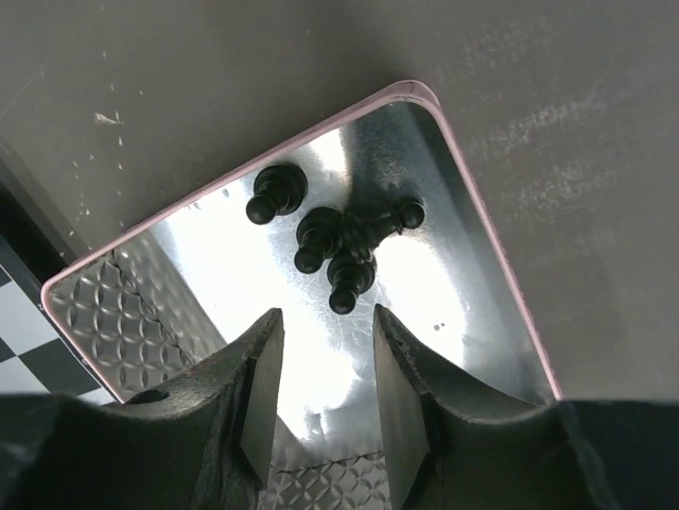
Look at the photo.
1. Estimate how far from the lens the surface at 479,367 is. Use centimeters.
20.1 centimetres.
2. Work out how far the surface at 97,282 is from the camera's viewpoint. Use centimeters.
19.3 centimetres.
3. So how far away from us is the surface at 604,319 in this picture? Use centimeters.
18.3 centimetres.
